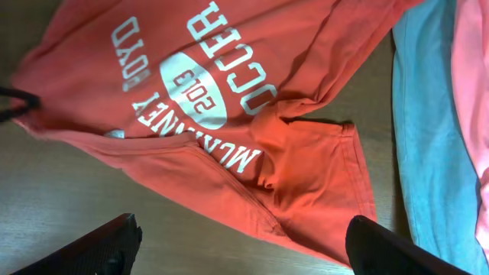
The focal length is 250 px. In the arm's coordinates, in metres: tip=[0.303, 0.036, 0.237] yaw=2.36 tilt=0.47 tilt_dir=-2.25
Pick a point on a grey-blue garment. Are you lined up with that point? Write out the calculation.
Grey-blue garment: pixel (438, 178)
Going straight down, the gripper lands at: (252, 169)
Gap right in the image ~ 0.235 m
Gap up in the image ~ -0.009 m
Image right, in the arm's axes = (cos(yaw), sin(yaw)) = (cos(2.36), sin(2.36)) = (-0.710, 0.704)
Image up, in the arm's axes = (-sin(yaw), cos(yaw)) = (-0.704, -0.710)
Move = gap right * image right + gap up * image up = 0.235 * (-0.710, 0.704) + (-0.009) * (-0.704, -0.710) = (-0.161, 0.172) m
Goal = tip + move = (0.303, 0.036) + (-0.161, 0.172) = (0.142, 0.208) m
Distance to move = sqrt((-0.161)**2 + 0.172**2) = 0.236 m
Lined up (within 0.02 m)? 0.236 >= 0.02, so no
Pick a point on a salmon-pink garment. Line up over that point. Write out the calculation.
Salmon-pink garment: pixel (157, 75)
Going straight down, the gripper lands at: (252, 169)
Gap right in the image ~ -0.137 m
Gap up in the image ~ 0.132 m
Image right, in the arm's axes = (cos(yaw), sin(yaw)) = (cos(2.36), sin(2.36)) = (-0.710, 0.704)
Image up, in the arm's axes = (-sin(yaw), cos(yaw)) = (-0.704, -0.710)
Move = gap right * image right + gap up * image up = -0.137 * (-0.710, 0.704) + 0.132 * (-0.704, -0.710) = (0.004, -0.190) m
Goal = tip + move = (0.303, 0.036) + (0.004, -0.190) = (0.307, -0.154) m
Distance to move = sqrt(0.004**2 + (-0.190)**2) = 0.190 m
Lined up before the move (within 0.02 m)? 0.190 >= 0.02, so no
